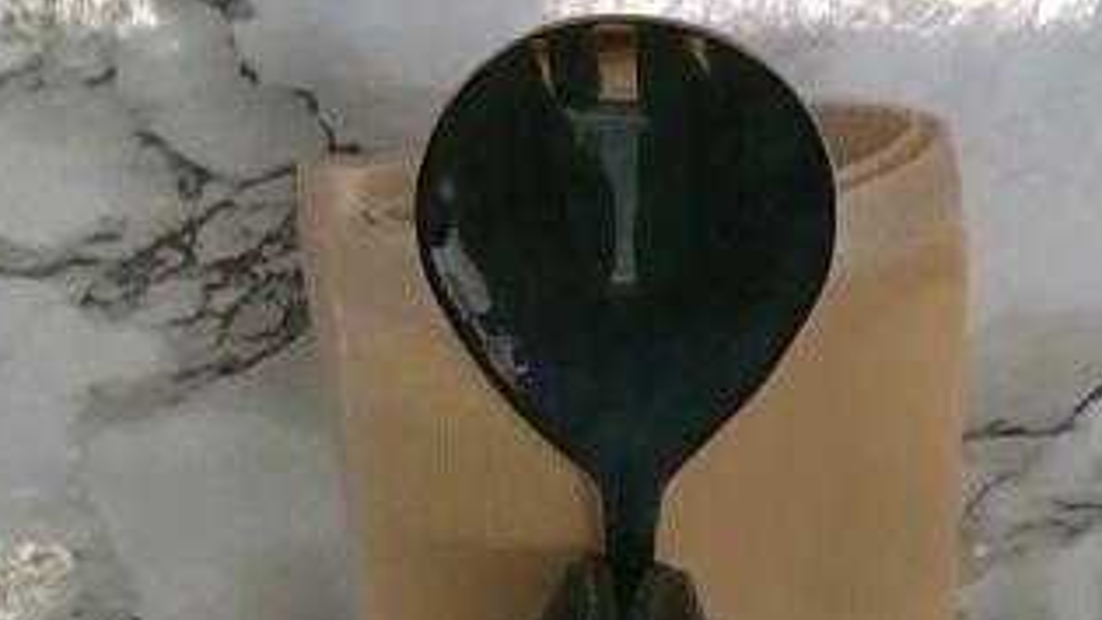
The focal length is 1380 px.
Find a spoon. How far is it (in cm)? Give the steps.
Position in the image: (624, 180)
Opposite edges: (507, 401), (734, 43)
Span in the image = √((734 - 507)² + (401 - 43)²) = 424 px
Real span ≈ 4.1 cm
Depth = focal length · real span / span in the image = 1380 · 4.1 / 424 = 13.3 cm
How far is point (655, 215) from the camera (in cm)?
13.3
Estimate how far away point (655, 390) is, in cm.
13.9
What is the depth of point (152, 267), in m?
0.164
